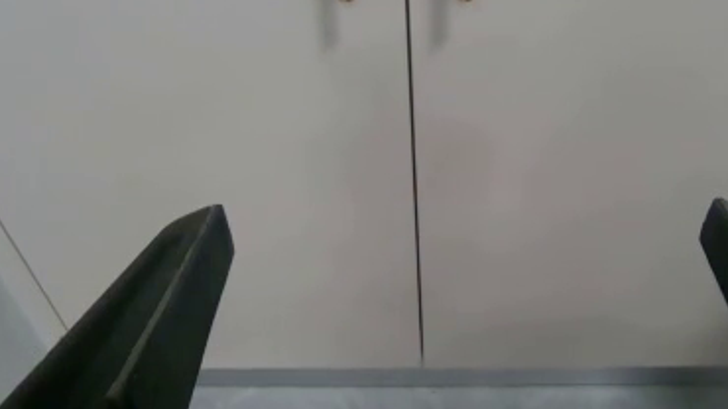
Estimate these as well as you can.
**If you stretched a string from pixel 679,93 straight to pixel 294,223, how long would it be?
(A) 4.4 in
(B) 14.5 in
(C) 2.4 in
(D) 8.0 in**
(B) 14.5 in

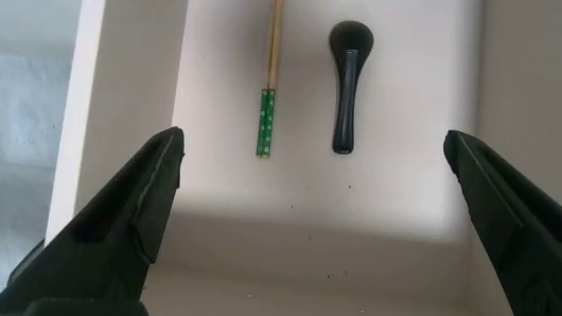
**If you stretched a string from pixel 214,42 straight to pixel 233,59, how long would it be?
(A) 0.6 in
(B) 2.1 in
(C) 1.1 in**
(C) 1.1 in

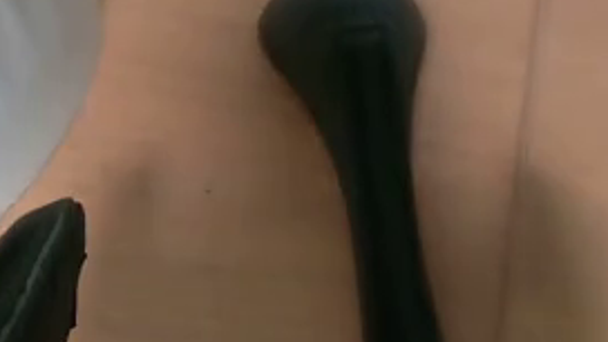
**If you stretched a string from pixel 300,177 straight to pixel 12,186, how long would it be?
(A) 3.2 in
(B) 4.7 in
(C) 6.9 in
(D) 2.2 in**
(A) 3.2 in

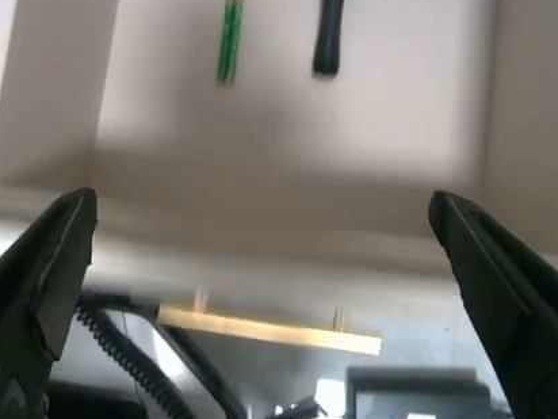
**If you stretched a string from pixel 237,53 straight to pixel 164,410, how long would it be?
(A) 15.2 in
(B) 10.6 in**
(A) 15.2 in

